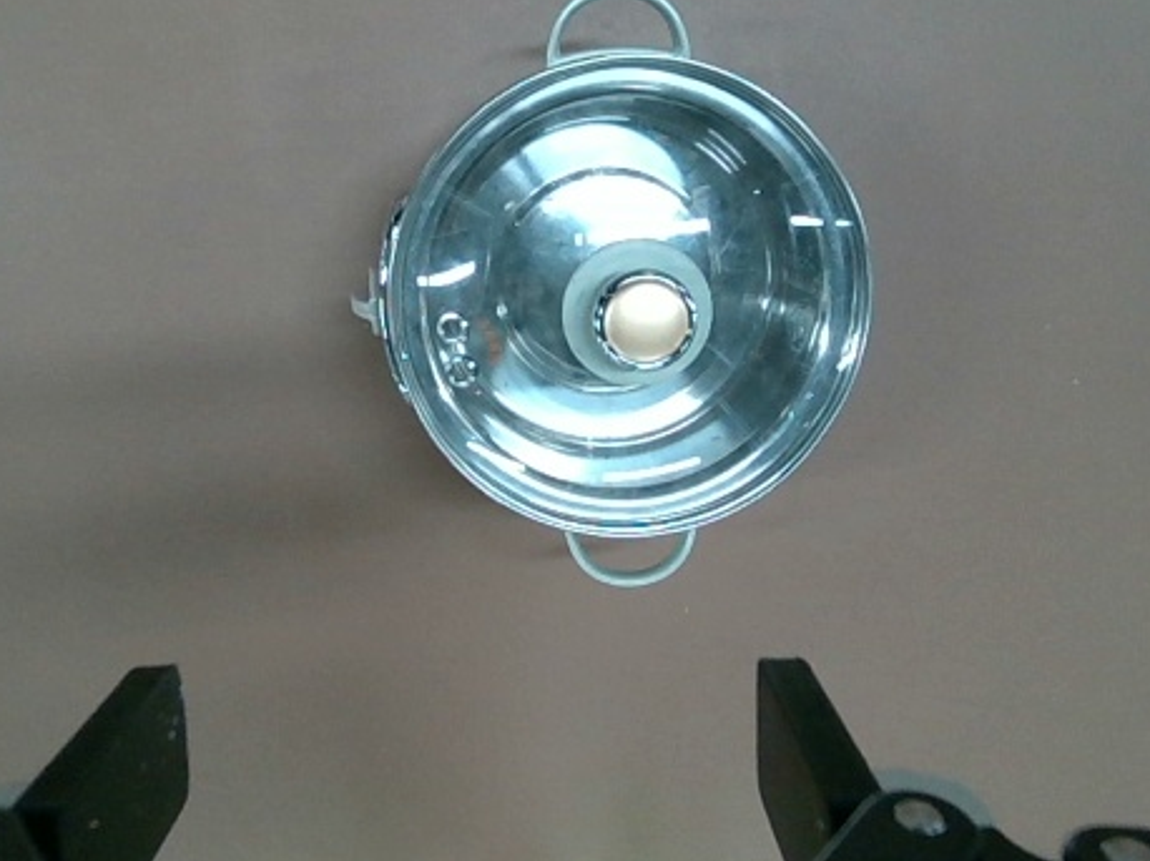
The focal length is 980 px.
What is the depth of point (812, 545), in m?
0.64
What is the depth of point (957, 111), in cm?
60.3
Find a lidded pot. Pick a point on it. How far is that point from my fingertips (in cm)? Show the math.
Where the fingertips would meet: pixel (472, 679), depth ≈ 16.4 cm
Lidded pot: pixel (626, 317), depth ≈ 43.2 cm
Ahead = object depth - fingertip depth = 43.2 - 16.4 = 26.8 cm
Right of the fingertips ≈ 5.1 cm
Down from the fingertips ≈ -6.3 cm
Distance = sqrt(ahead^2 + right^2 + down^2) = sqrt(26.8^2 + 5.1^2 + (-6.3)^2) = 28.0 cm
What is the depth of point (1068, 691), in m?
0.67
